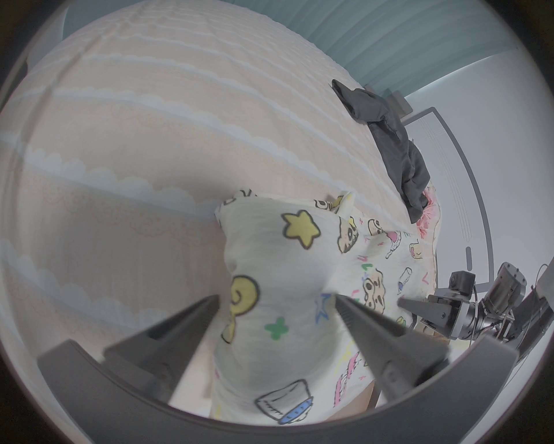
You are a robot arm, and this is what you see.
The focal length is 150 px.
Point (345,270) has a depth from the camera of 98 millimetres.
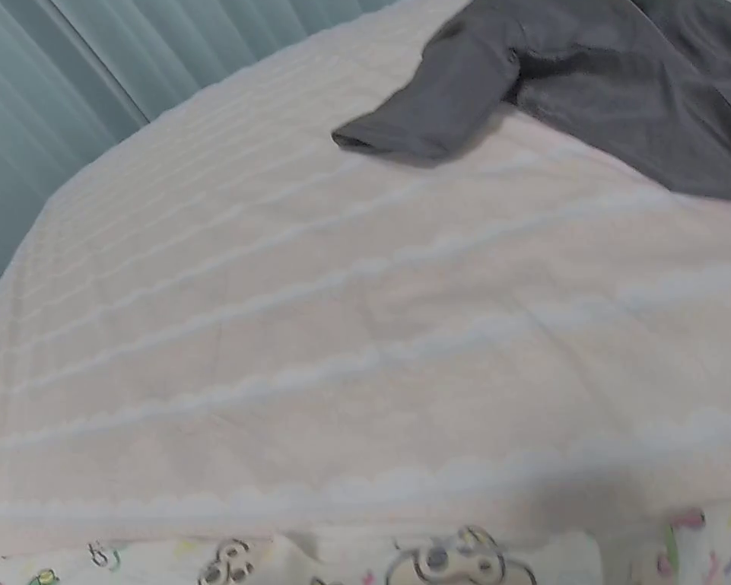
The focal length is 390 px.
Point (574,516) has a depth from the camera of 147 millimetres.
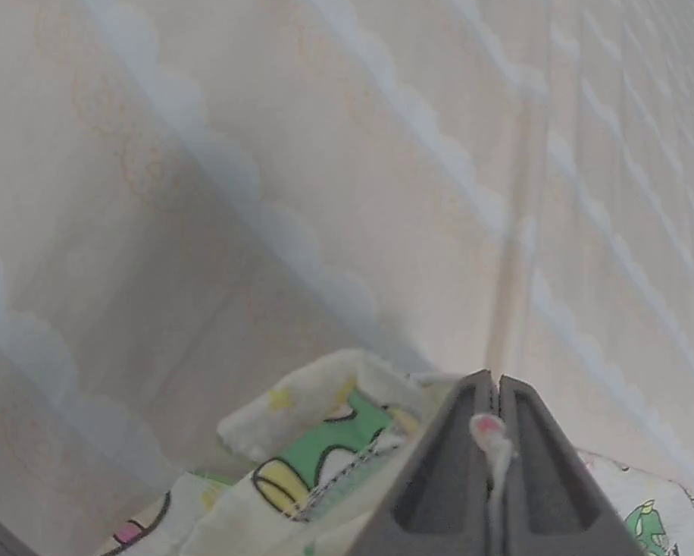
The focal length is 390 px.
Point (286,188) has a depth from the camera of 136 millimetres.
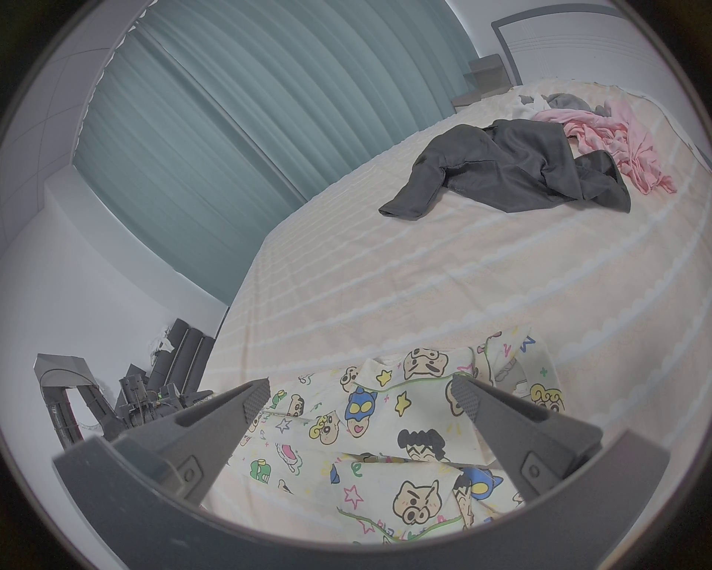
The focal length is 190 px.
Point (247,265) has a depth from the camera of 1789 millimetres.
